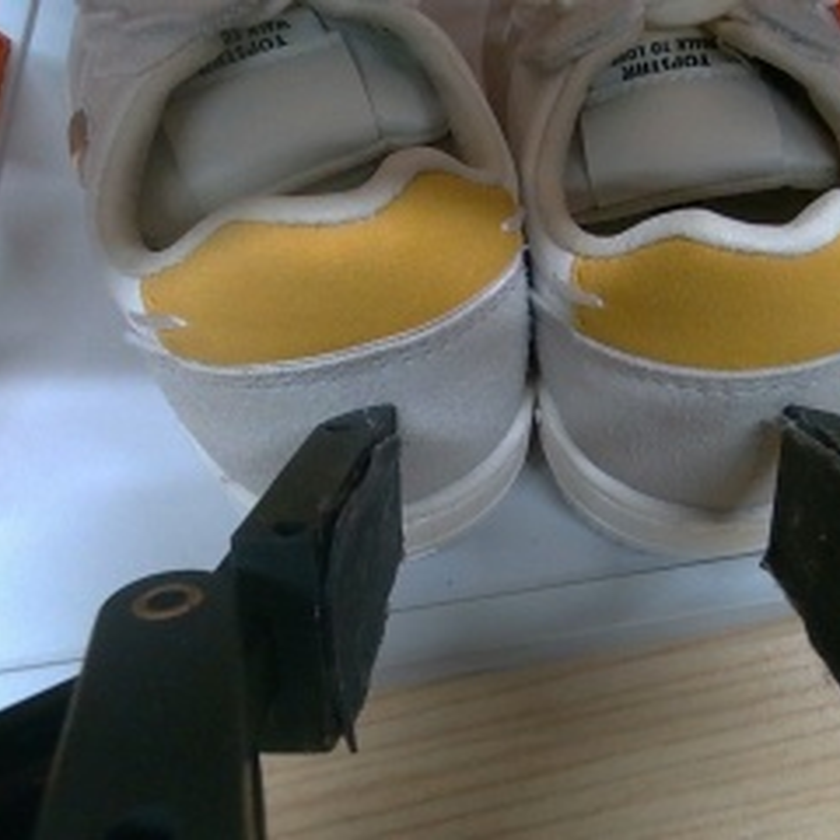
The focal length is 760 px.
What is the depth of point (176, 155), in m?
0.111
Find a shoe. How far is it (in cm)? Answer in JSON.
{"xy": [288, 148], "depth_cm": 11.0}
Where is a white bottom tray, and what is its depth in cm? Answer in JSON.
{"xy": [68, 502], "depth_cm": 14.4}
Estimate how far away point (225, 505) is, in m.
0.145
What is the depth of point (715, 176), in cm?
11.3
